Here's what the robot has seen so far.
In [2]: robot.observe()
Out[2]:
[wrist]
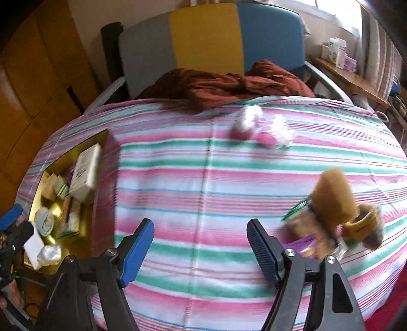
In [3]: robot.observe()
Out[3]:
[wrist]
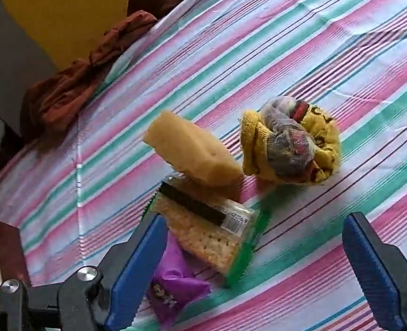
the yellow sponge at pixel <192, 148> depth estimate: 0.20 m
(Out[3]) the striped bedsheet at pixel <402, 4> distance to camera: 0.21 m
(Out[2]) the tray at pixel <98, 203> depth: 0.18 m
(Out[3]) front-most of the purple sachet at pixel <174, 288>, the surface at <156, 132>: the purple sachet at pixel <174, 288>
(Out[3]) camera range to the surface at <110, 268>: 0.09 m
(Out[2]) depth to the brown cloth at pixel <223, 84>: 0.32 m
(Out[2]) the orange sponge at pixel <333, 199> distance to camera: 0.14 m
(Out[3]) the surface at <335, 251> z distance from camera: 0.17 m
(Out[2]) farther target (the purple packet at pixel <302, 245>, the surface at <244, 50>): the surface at <244, 50>
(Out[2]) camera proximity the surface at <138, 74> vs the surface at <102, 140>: the surface at <102, 140>
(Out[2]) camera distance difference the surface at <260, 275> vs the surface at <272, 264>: 0.08 m
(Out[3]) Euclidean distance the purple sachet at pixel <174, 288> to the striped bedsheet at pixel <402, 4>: 0.34 m
